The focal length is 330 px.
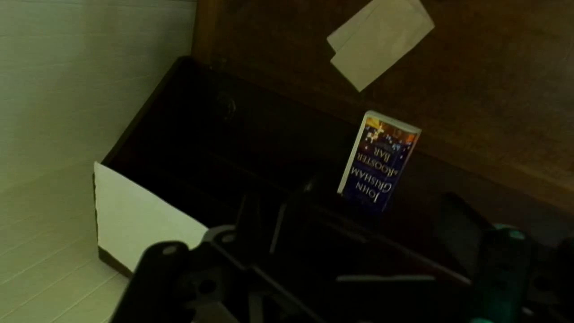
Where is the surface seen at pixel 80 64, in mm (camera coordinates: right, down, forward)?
(-627, -298, 995)

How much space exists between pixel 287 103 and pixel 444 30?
1.071ft

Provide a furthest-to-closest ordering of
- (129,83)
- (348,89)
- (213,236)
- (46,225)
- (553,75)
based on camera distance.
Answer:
(129,83) → (46,225) → (348,89) → (553,75) → (213,236)

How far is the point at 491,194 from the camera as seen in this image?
1.979 feet

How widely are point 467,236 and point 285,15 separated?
2.040 feet

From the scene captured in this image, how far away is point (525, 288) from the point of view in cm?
8.4

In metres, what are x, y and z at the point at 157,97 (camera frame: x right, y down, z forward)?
(-0.297, -0.150, 0.746)

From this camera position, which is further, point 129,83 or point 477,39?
point 129,83

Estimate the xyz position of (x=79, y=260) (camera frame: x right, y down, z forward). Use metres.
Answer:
(-0.538, 0.251, 0.849)

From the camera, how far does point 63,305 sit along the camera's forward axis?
743mm

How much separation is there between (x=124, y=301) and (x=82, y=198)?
112.5 cm

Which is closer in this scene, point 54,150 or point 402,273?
point 402,273

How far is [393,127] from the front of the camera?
2.007 feet

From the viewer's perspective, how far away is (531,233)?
59.8 centimetres

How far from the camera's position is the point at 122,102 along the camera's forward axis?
1204 millimetres

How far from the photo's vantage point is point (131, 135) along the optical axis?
2.359ft

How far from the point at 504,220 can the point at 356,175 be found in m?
0.281

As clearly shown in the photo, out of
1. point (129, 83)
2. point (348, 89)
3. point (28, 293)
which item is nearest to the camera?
point (348, 89)

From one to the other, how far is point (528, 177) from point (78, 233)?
1.073 metres

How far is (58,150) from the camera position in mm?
1056

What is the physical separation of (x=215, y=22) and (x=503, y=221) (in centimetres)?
71.4

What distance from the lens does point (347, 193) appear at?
707mm

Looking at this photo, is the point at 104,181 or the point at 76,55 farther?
the point at 76,55
